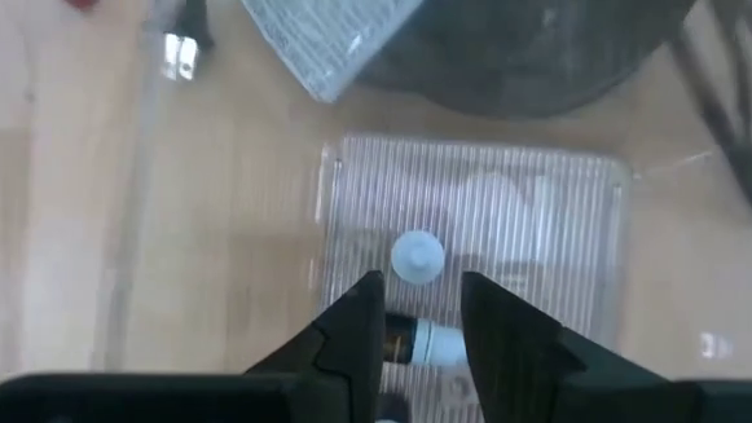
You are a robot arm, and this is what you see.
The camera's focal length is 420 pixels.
Width across the white cap at (418, 256), please. Answer: 0.8 inches.
How long would a straight line from the bottle at (425, 346) to the white cap at (418, 256) be? Answer: 1.3 inches.
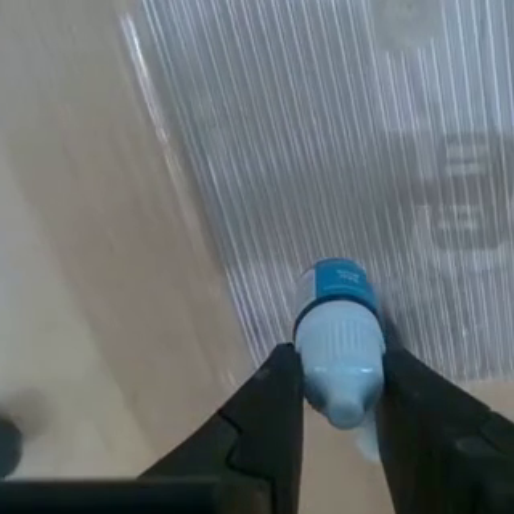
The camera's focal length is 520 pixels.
Width across the tiny food coloring bottle at (336, 328), please. Answer: 0.7 inches.
